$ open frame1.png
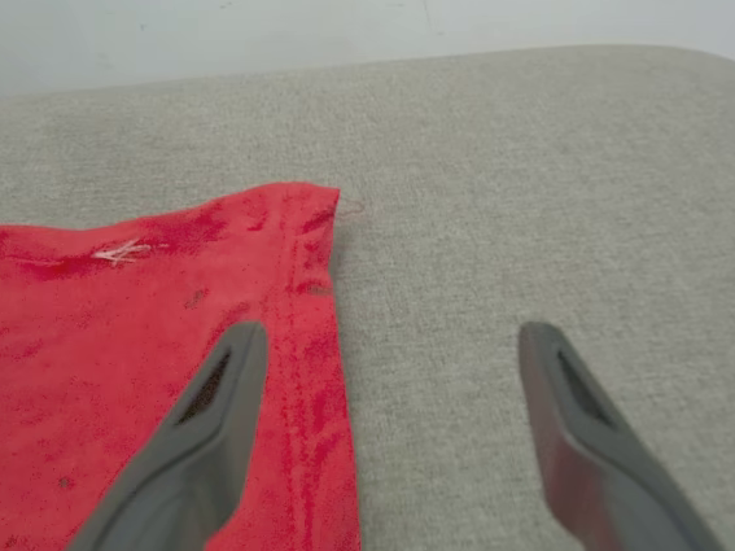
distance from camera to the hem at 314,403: 0.170 m
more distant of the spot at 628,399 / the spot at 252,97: the spot at 252,97
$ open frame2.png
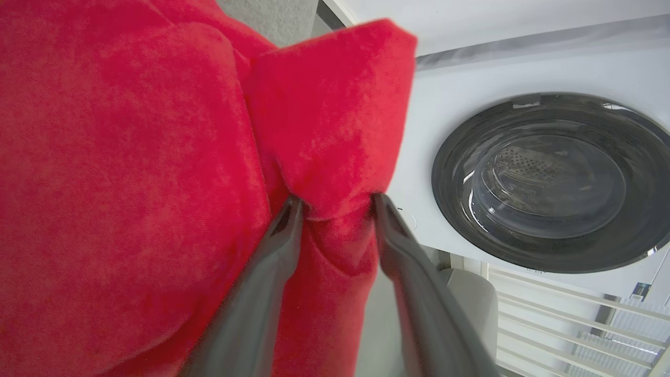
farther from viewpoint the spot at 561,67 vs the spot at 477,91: the spot at 477,91
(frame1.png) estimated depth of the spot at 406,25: 0.552 m
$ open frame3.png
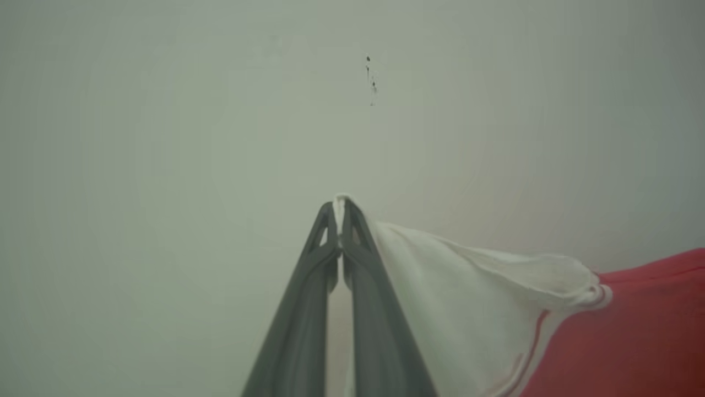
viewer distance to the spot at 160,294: 0.274 m
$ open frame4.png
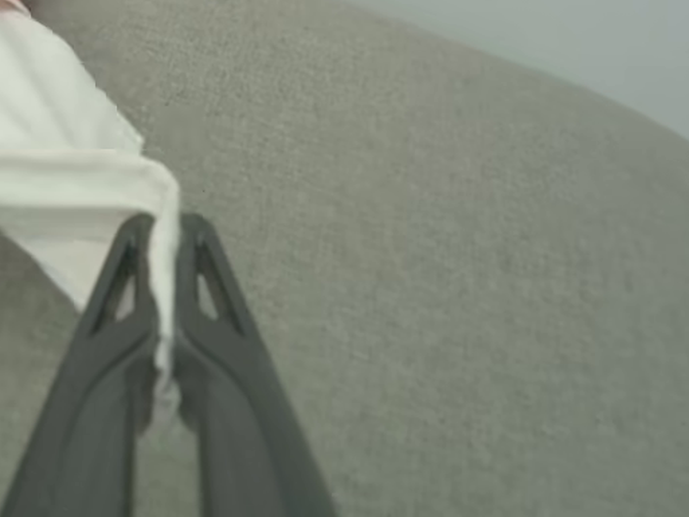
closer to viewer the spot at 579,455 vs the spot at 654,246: the spot at 579,455
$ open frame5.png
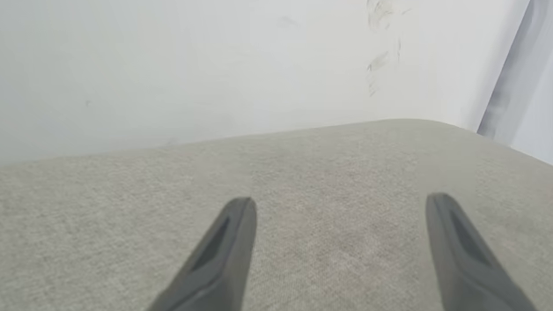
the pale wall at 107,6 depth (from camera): 0.449 m
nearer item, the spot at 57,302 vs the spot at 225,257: the spot at 225,257
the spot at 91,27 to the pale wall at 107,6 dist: 0.025 m
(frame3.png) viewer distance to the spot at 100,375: 0.235 m
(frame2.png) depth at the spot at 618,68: 0.354 m
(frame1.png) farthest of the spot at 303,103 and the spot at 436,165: the spot at 303,103
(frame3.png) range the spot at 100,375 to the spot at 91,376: 0.009 m
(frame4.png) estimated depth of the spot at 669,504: 0.246 m
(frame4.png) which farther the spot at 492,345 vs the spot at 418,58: the spot at 418,58
